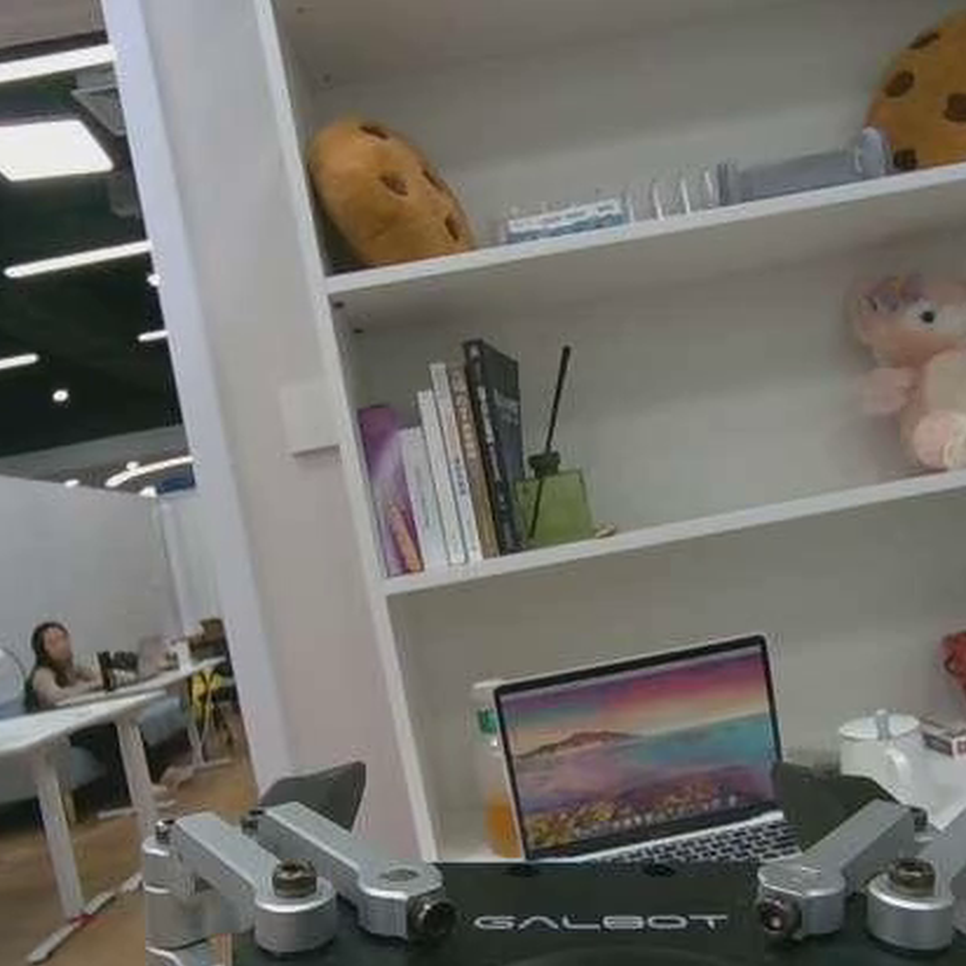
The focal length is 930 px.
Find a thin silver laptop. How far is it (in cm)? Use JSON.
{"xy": [638, 758], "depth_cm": 99.7}
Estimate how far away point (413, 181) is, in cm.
106.8
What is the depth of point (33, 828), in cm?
502.0
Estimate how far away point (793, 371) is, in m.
1.286
